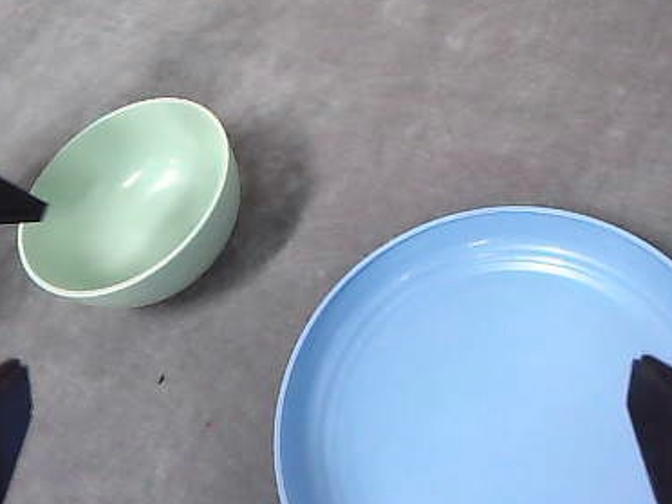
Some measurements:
(1) delta depth the point at <298, 8> vs the point at <416, 445> (m)? A rough figure will do.
Solution: around 0.20 m
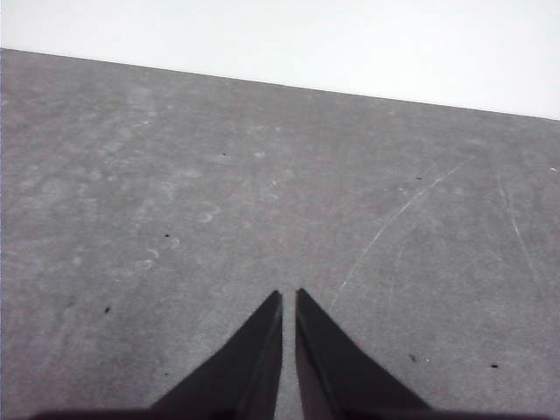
(2) delta depth the point at <70, 47> vs the point at <17, 101> (m)? A rough figure will do.
Solution: around 0.17 m
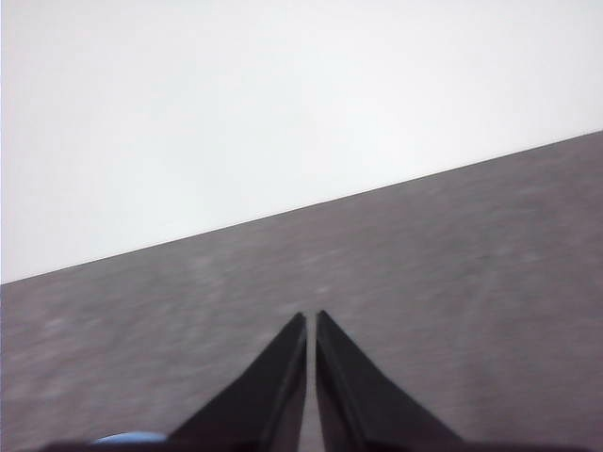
(3) delta depth the point at <365, 267> vs the point at <252, 401> (m)? A rough figure will do.
Solution: around 0.45 m
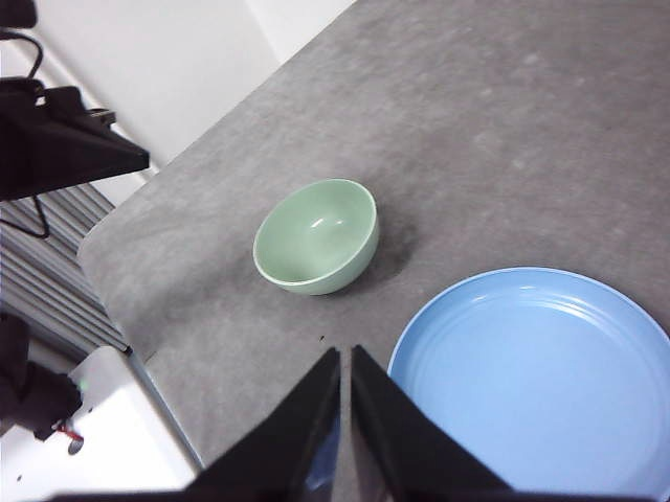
(4) delta depth the point at <418, 129> vs the point at <275, 452> (m)? A rough figure will do.
Solution: around 0.51 m
